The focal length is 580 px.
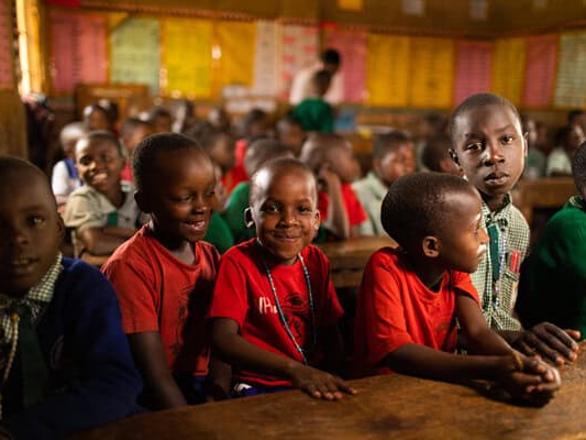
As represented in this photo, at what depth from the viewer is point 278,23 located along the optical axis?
8.48m

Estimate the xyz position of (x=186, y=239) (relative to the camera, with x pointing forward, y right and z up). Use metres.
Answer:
(1.73, -0.32, -0.06)

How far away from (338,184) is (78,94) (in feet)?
18.1

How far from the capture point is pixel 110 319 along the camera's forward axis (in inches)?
49.5

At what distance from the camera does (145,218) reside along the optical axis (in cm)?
293

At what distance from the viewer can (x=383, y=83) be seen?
924 cm

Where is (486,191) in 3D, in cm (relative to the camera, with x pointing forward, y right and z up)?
(204, 68, 10)

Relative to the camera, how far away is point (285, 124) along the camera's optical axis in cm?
582

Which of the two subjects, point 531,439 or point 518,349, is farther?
point 518,349

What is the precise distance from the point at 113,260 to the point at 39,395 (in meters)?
0.47

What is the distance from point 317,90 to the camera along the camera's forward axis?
660 centimetres

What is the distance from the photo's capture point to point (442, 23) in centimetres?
944

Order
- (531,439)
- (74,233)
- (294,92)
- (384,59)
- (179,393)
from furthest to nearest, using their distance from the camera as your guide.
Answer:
(384,59) > (294,92) > (74,233) > (179,393) > (531,439)

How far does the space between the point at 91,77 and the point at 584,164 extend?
7.15 meters

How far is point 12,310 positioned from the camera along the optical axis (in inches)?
48.6

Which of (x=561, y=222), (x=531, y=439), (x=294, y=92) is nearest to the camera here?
(x=531, y=439)

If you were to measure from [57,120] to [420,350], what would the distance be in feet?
23.5

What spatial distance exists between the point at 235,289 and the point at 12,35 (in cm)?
385

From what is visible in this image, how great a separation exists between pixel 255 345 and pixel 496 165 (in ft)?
3.52

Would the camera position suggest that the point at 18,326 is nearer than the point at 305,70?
Yes

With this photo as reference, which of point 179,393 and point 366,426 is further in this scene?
point 179,393

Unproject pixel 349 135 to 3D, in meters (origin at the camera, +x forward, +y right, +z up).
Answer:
(7.00, 0.68, 1.02)

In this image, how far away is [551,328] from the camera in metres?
1.53
